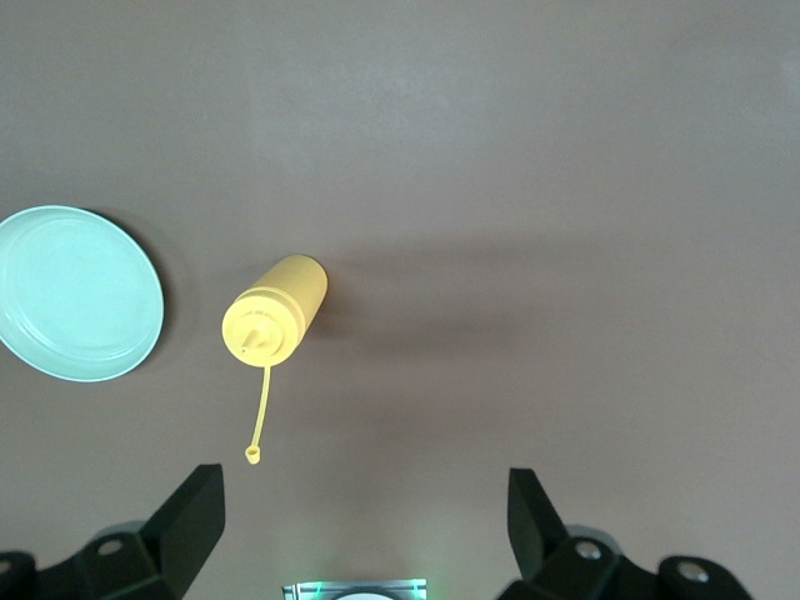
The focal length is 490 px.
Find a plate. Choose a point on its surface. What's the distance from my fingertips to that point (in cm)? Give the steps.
Where the fingertips would meet: pixel (371, 478), depth ≈ 16.4 cm
Plate: pixel (81, 299), depth ≈ 54.4 cm
Ahead = object depth − fingertip depth = 54.4 − 16.4 = 38.0 cm
Right of the fingertips ≈ -35.4 cm
Down from the fingertips ≈ -6.3 cm
Straight-line distance = √(ahead² + right² + down²) = √(38.0² + (-35.4)² + (-6.3)²) = 52.3 cm
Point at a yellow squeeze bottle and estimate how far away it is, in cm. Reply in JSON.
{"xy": [265, 324], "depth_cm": 37.9}
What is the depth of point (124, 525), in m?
0.636
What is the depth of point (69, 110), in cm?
49.4
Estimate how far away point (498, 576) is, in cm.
66.3
